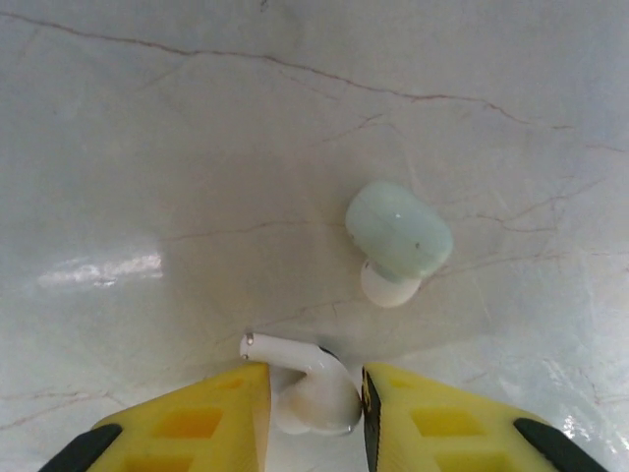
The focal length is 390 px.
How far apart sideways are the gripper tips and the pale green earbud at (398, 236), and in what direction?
Right by 1.5 cm
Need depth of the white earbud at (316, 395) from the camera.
About 9.1 cm
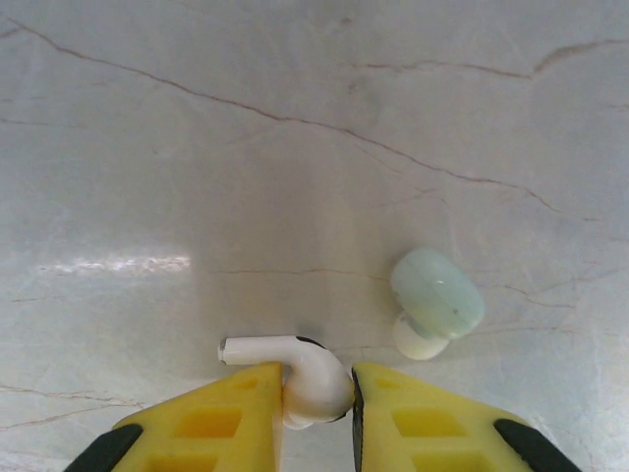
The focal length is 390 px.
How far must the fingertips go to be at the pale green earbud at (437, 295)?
About 3.6 cm
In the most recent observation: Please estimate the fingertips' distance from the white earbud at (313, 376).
About 0.5 cm
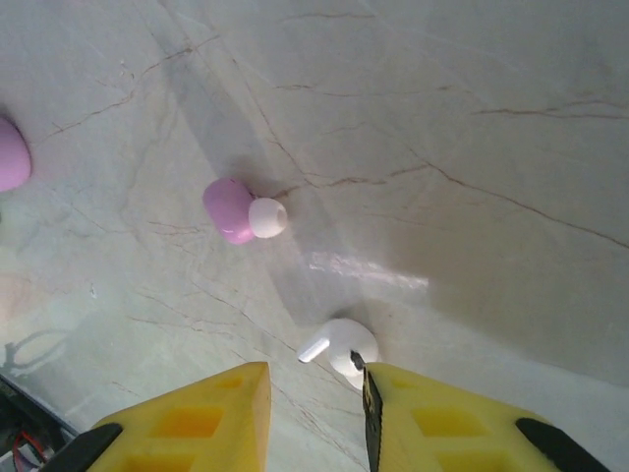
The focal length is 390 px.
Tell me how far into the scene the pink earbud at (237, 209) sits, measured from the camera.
About 11.7 cm
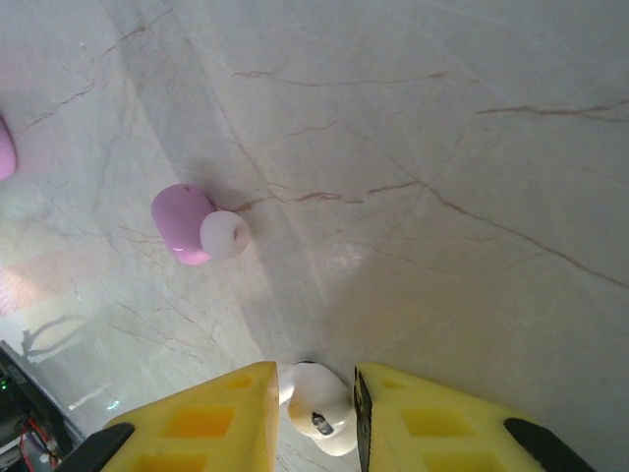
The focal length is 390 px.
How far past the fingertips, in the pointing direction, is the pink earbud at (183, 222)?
About 2.0 cm
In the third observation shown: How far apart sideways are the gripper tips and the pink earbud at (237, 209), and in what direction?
Left by 2.4 cm
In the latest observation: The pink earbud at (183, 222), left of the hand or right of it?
Left
